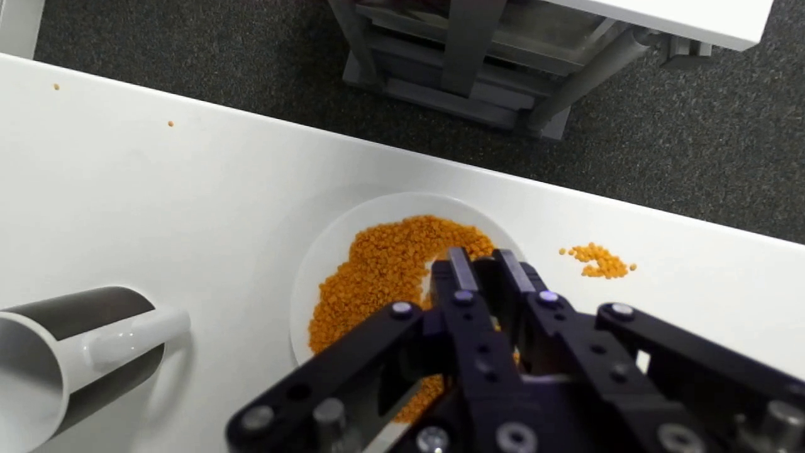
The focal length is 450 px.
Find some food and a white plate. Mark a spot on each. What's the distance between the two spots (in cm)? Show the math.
Food: at (384, 271), depth ≈ 33.1 cm
White plate: at (390, 208), depth ≈ 33.3 cm
Difference across the image ≈ 4.6 cm
Depth difference = 33.3 - 33.1 = 0.2 cm
Straight-line distance = √(difference across the image² + depth difference²) = √(4.6² + 0.2²) = 4.6 cm
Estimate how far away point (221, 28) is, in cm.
122.3
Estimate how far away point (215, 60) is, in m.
1.226
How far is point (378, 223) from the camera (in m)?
0.337
